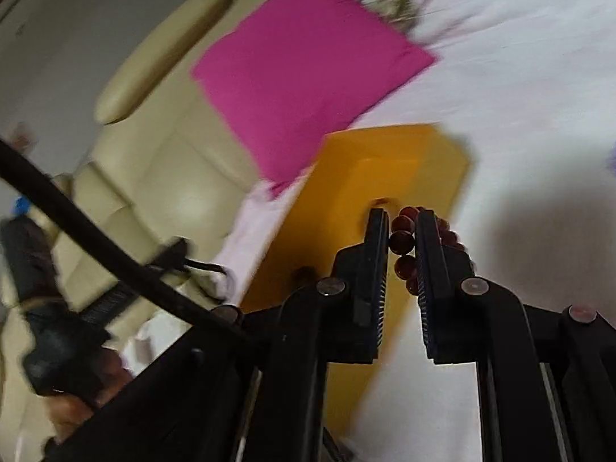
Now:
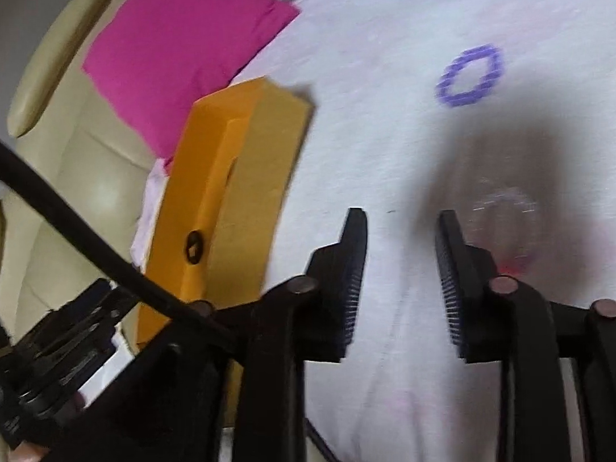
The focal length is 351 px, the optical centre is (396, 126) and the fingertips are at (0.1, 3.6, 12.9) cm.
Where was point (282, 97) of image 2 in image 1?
[447, 147]
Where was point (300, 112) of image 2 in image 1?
[459, 165]
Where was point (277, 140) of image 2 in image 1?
[436, 190]
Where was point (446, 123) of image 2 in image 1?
out of view
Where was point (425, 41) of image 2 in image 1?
[593, 111]
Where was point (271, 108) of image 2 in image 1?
[439, 157]
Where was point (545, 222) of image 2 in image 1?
out of view
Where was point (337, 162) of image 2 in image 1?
[499, 222]
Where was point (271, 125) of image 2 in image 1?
[435, 174]
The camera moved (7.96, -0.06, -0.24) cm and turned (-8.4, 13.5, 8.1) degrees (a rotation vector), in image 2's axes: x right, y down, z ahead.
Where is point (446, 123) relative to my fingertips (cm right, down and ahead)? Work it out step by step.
Match in image 1: out of view, so can't triangulate
Depth: about 26.4 cm
Right of the camera = (x - centre x) * depth / focal length = (446 - 396) * 26.4 / 351 = 3.8 cm
Down from the camera = (y - centre y) * depth / focal length = (123 - 126) * 26.4 / 351 = -0.2 cm
From the fingertips = (right, down, depth) - fingertips = (3.8, -0.2, 26.4) - (0.1, 3.6, 12.9) = (3.7, -3.8, 13.5) cm
Is that point where the fingertips would close? no
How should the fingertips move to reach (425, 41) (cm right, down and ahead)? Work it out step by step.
Match in image 1: (593, 111)
Lens distortion: too large to triangulate
Depth: about 32.7 cm
Right of the camera: about 2.8 cm
Down from the camera: about -8.1 cm
From the fingertips = (right, down, depth) - fingertips = (2.8, -8.1, 32.7) - (0.1, 3.6, 12.9) = (2.7, -11.7, 19.8) cm
Is that point where the fingertips would close? no
